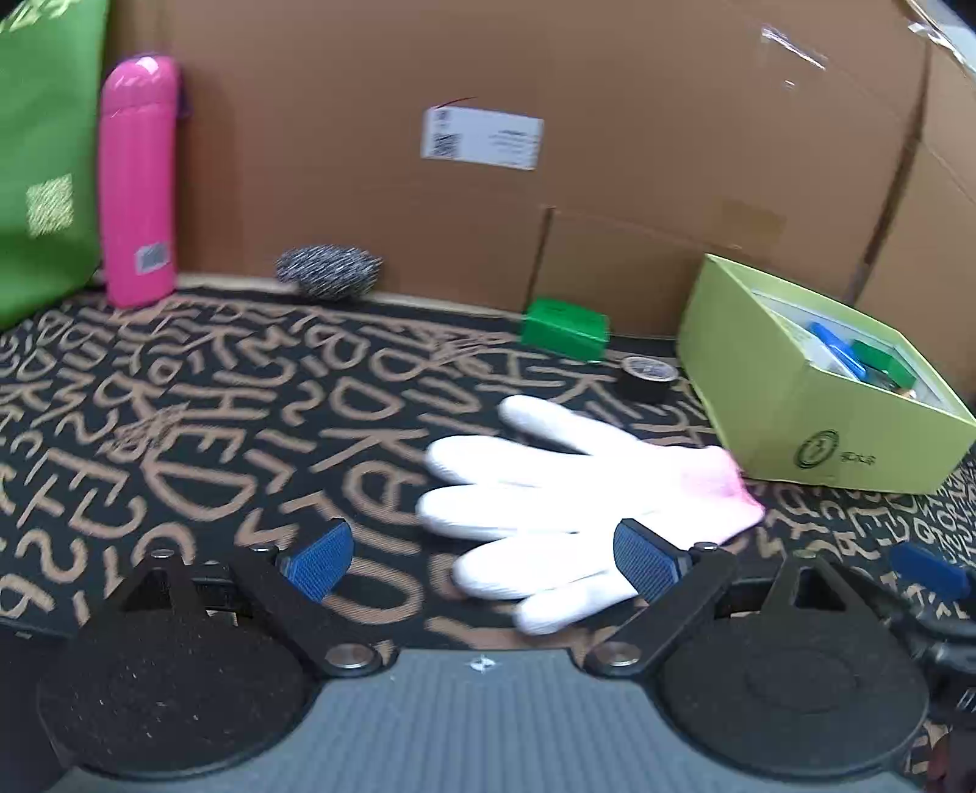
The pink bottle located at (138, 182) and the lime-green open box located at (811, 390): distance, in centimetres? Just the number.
45.6

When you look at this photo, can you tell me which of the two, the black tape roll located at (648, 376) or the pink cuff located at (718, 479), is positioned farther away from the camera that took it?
black tape roll

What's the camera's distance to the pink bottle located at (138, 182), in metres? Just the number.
0.226

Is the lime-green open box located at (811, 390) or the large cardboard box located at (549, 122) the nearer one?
lime-green open box

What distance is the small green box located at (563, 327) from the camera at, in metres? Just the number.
0.312

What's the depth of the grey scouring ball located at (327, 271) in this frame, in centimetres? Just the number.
30.8

